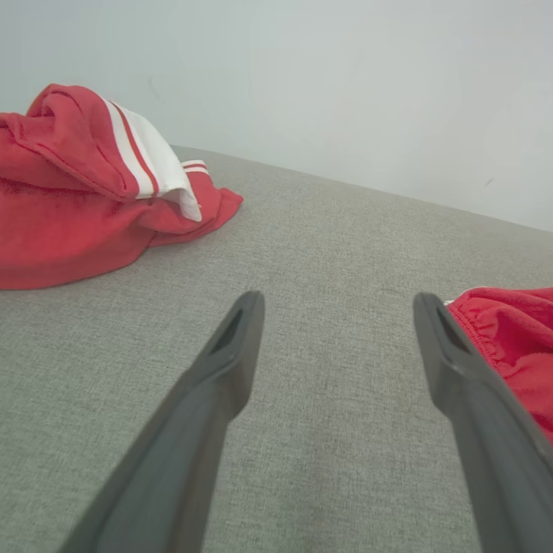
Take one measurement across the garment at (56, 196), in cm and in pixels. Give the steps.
Physical span: about 9.7 cm
Endpoints: (24, 114), (87, 276)
Span in pixels = sqrt((87 - 24)^2 + (276 - 114)^2) = 174 px
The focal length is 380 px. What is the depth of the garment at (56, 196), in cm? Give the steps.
Distance from the camera = focal length * physical span / span in pixels = 380 * 9.7 / 174 = 21.2 cm
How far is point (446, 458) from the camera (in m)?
0.186
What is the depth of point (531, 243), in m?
0.408
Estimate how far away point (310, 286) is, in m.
0.263
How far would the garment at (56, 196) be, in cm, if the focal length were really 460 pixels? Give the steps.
Distance from the camera = focal length * physical span / span in pixels = 460 * 9.7 / 174 = 25.6 cm
